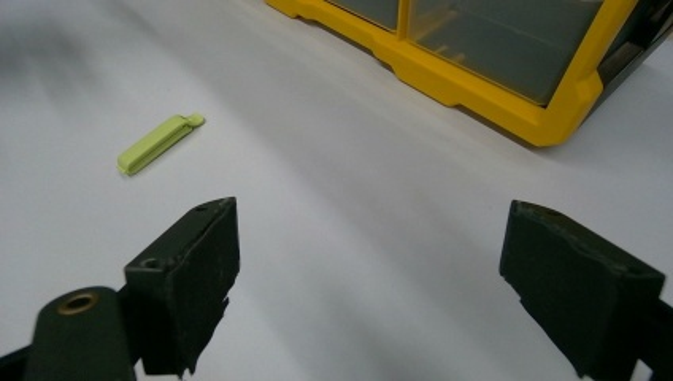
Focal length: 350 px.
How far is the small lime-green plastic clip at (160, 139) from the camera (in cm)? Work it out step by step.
True size ≈ 6.8 cm
Opposite edges: (119, 170), (197, 112)
Apparent size = √((197 − 119)² + (170 − 112)²) = 97 px
Distance = focal length × true size ÷ apparent size = 350 × 6.8 ÷ 97 = 24.5 cm
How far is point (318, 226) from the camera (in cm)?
20.0
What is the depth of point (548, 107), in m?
0.196
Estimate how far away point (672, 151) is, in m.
0.214
